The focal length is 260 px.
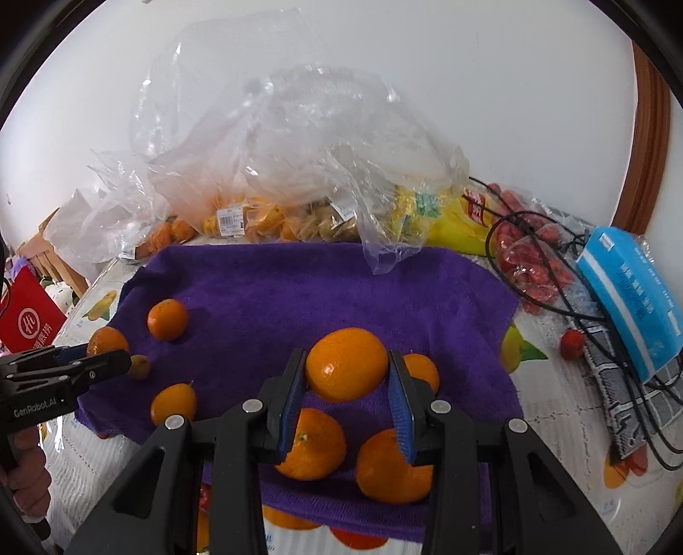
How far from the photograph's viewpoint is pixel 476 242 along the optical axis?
0.807ft

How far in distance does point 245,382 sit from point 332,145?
23.5 centimetres

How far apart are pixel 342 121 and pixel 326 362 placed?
28.2cm

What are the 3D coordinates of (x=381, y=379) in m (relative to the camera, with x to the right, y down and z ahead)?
(0.015, 0.039, 0.108)

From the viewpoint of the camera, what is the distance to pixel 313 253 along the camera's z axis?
245 mm

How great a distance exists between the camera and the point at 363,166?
0.25 metres

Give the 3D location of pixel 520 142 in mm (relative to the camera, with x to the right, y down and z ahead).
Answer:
(250, -212, 273)

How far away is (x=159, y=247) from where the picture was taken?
12.61 inches

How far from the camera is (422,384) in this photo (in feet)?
0.30

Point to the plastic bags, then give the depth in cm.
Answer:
(278,170), 25.4 cm

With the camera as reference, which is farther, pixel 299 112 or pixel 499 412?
pixel 299 112

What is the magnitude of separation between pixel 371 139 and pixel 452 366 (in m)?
0.25

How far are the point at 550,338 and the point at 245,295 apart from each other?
0.29m

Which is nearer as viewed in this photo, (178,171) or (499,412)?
(499,412)

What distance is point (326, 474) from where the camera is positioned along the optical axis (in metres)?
0.11

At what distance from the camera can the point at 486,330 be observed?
0.577 feet

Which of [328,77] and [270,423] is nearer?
[270,423]

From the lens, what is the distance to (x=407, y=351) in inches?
7.40
